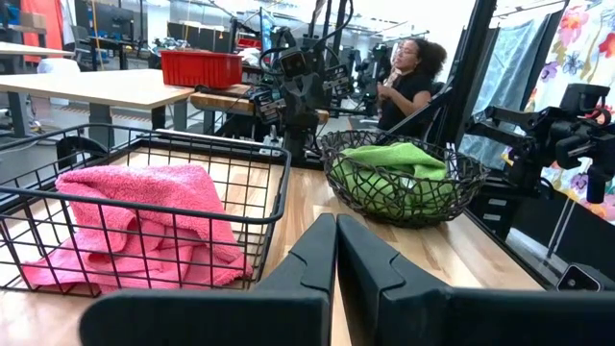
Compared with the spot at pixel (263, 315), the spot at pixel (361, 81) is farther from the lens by 1.95 m.
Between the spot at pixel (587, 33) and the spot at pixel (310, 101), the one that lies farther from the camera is the spot at pixel (587, 33).
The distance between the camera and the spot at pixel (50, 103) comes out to 3.61 m.
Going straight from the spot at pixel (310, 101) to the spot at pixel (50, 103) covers 4.37 m.
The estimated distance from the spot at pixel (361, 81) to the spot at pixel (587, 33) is 1.55 m.
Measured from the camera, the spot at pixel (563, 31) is 2.28 m away.
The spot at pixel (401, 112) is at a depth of 2.14 m.
